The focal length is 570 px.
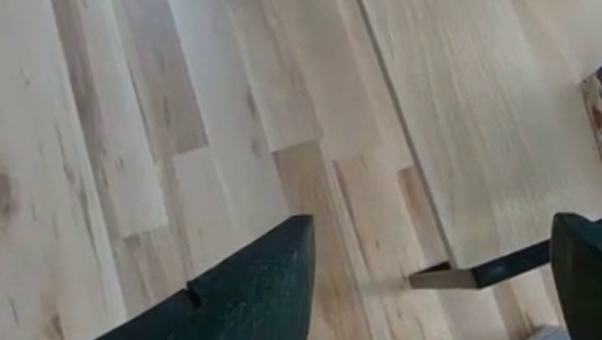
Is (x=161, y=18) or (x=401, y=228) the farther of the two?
(x=161, y=18)

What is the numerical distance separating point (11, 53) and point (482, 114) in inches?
14.60

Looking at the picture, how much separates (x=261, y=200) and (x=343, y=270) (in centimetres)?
8.4

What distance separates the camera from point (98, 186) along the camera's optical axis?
458mm

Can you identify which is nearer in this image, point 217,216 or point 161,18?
point 217,216

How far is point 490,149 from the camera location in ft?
1.030

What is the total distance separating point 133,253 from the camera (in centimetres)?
44.9

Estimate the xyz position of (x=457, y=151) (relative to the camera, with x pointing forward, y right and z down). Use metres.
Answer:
(0.314, 0.089, -0.010)

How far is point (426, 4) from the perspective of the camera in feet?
1.085

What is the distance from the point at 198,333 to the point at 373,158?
405mm

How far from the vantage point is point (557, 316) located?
44.0 cm

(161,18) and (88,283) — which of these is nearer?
(88,283)

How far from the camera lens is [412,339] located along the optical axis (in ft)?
1.434

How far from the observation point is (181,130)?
467mm

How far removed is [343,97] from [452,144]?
0.173 metres

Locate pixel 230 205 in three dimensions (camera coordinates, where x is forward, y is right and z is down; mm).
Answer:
(455, -52, 27)

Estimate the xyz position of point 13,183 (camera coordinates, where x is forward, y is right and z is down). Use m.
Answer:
(0.458, -0.211, 0.009)

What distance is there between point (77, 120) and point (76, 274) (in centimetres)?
11.7

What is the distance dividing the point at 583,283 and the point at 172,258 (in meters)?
0.390

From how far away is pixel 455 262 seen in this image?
30.3cm

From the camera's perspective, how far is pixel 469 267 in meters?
0.275
